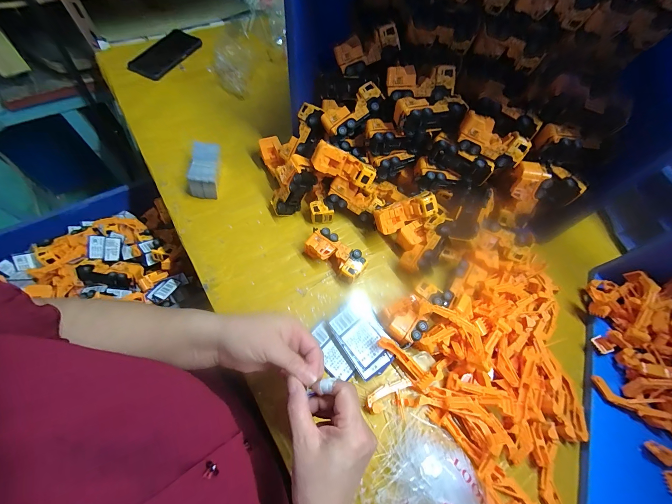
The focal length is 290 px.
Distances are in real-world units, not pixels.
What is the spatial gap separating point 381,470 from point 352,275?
0.244 metres

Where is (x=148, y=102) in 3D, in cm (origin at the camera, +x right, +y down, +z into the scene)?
(-37.3, -29.7, 56.7)

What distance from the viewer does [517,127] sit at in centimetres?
40.9

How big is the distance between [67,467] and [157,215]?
0.571 meters

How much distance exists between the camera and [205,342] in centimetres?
29.8

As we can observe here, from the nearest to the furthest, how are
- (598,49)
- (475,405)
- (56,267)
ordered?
(475,405) < (598,49) < (56,267)

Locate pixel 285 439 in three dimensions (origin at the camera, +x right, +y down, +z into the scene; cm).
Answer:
(-6.3, 23.4, 35.8)

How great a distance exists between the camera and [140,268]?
58.1 cm

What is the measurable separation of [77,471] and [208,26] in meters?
0.887

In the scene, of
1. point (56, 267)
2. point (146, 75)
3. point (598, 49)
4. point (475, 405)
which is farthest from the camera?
point (146, 75)

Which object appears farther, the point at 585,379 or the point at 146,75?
the point at 146,75

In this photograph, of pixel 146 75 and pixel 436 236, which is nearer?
pixel 436 236

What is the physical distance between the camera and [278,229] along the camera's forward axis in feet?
1.592

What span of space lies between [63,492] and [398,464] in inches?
12.15

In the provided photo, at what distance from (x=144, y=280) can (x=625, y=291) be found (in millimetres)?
802

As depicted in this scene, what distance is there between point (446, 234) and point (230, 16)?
2.584 ft

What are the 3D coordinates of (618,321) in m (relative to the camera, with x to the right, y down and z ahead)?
(0.423, 0.105, 0.427)

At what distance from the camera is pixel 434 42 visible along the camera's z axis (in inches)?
16.88

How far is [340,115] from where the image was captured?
17.05 inches

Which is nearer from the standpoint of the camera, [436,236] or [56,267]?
[436,236]

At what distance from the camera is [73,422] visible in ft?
0.610

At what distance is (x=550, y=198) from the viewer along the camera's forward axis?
426 mm

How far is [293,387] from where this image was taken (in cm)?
27.4
